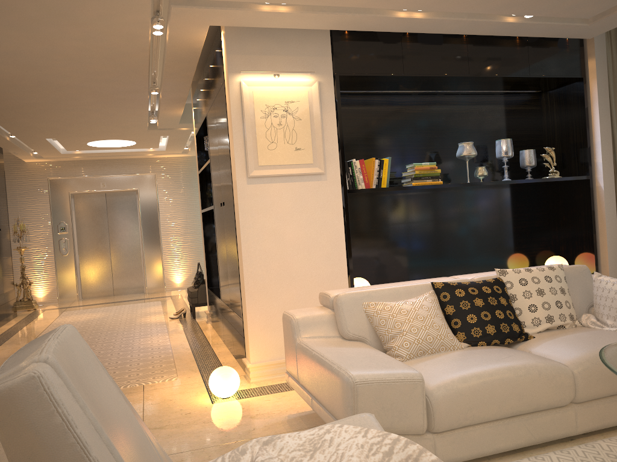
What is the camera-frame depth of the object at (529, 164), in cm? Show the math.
Edges: (526, 149), (529, 179)
True size across the view ≈ 29.4 cm
Size in pixels = √((529 − 526)² + (179 − 149)²) = 30 px
Focal length ≈ 530 px
Depth = focal length × true size ÷ size in pixels = 530 × 29.4 ÷ 30 = 519.4 cm
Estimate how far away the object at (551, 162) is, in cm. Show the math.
Edges: (548, 146), (551, 177)
True size across the view ≈ 29.0 cm
Size in pixels = √((551 − 548)² + (177 − 146)²) = 31 px
Depth = focal length × true size ÷ size in pixels = 530 × 29.0 ÷ 31 = 495.8 cm
